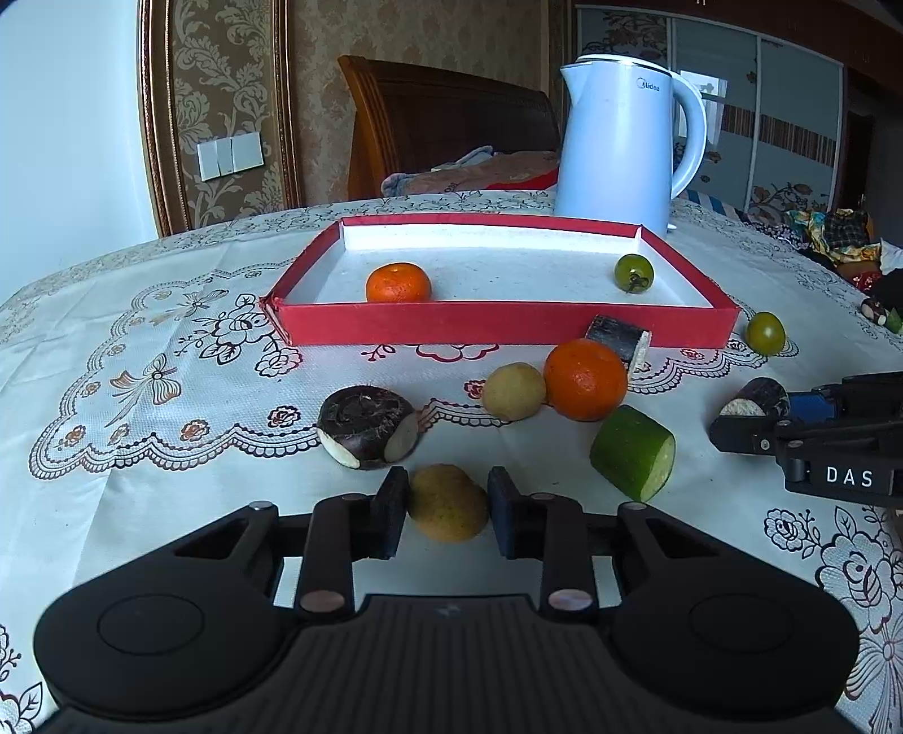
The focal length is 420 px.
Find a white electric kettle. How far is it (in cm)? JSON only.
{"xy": [621, 141], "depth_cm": 39.3}
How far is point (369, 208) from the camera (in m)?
0.57
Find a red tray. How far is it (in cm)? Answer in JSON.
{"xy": [508, 330], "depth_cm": 25.4}
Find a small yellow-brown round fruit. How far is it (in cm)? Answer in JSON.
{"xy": [447, 503], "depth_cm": 13.5}
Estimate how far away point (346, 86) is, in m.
1.05
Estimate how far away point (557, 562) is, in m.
0.07
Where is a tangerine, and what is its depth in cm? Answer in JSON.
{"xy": [398, 283], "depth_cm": 27.2}
